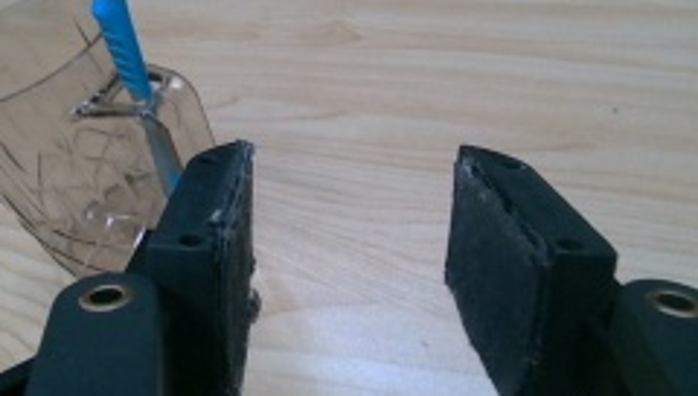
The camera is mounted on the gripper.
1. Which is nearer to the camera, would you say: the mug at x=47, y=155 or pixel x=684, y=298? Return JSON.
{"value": "pixel x=684, y=298"}
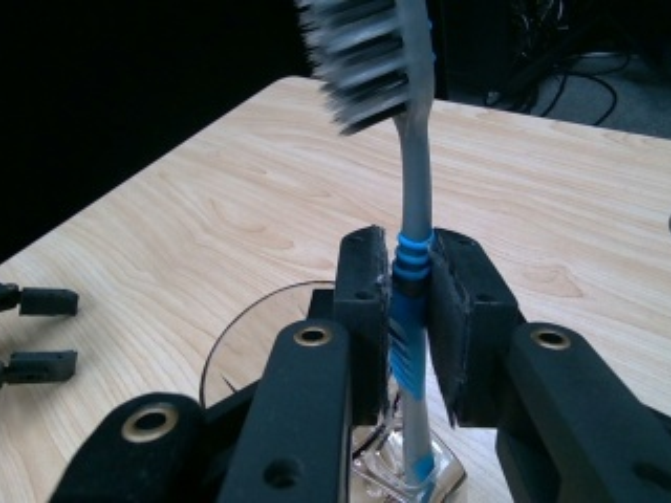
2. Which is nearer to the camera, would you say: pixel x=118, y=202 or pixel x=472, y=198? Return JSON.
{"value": "pixel x=472, y=198"}
